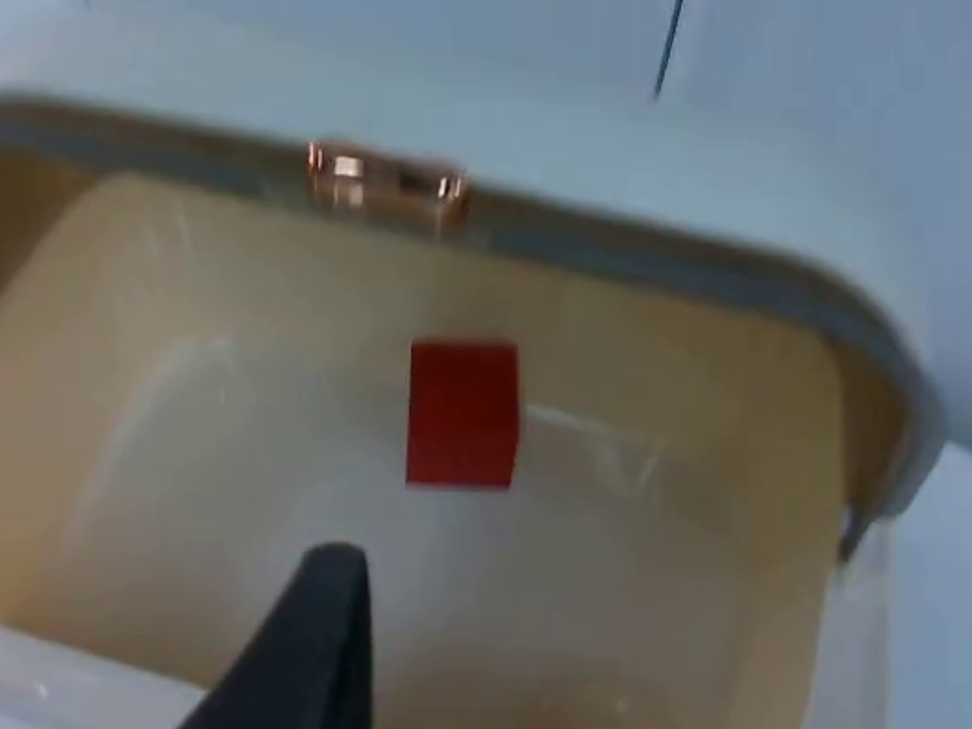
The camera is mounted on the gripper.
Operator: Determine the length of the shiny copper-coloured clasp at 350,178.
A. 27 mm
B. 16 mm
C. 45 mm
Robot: C. 45 mm
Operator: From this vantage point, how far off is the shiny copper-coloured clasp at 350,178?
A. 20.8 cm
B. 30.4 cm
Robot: B. 30.4 cm
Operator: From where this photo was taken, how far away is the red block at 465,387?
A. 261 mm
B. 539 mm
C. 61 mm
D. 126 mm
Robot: B. 539 mm
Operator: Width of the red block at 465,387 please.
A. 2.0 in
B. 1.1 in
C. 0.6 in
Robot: A. 2.0 in
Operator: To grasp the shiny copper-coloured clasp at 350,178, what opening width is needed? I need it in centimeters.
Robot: 1.6 cm
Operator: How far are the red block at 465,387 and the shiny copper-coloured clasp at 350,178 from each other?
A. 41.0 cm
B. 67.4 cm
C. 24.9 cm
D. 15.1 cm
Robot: C. 24.9 cm
